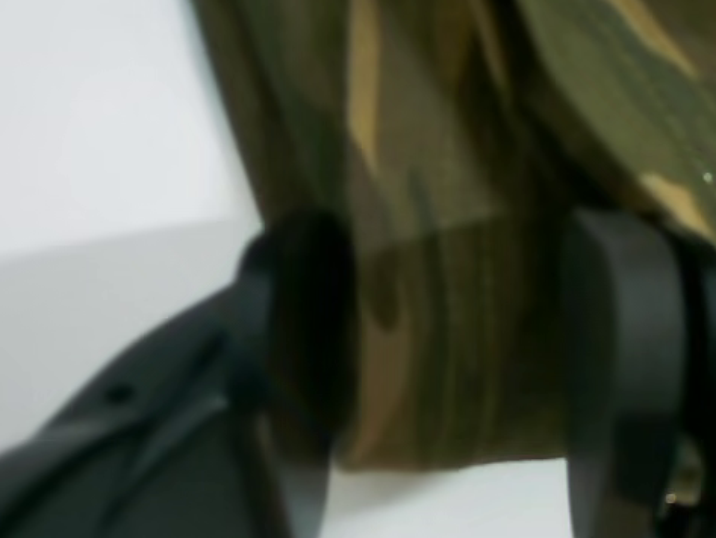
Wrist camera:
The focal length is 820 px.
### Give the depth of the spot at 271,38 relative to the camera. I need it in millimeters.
About 115 millimeters from the camera.

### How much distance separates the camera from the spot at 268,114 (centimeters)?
Somewhere near 12.0 centimeters.

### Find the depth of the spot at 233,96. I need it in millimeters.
About 121 millimeters.

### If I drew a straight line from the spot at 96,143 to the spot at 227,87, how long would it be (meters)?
I get 0.023 meters.

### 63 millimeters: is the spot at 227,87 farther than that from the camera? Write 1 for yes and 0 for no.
1

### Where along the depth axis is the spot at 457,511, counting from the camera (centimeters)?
It's 13.4 centimeters away.

